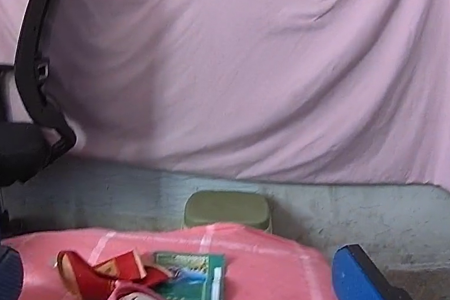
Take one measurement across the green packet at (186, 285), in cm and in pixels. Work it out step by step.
Physical size ≈ 5.1 cm
Endpoints: (163, 284), (225, 287)
Size in pixels = √((225 - 163)² + (287 - 284)²) = 62 px
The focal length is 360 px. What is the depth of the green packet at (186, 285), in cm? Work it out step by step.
Depth = focal length · physical size / size in pixels = 360 · 5.1 / 62 = 29.6 cm
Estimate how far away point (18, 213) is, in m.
1.358
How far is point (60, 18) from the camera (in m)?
1.077
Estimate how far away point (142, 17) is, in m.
1.021
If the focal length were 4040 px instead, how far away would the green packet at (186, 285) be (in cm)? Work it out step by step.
Depth = focal length · physical size / size in pixels = 4040 · 5.1 / 62 = 332.3 cm
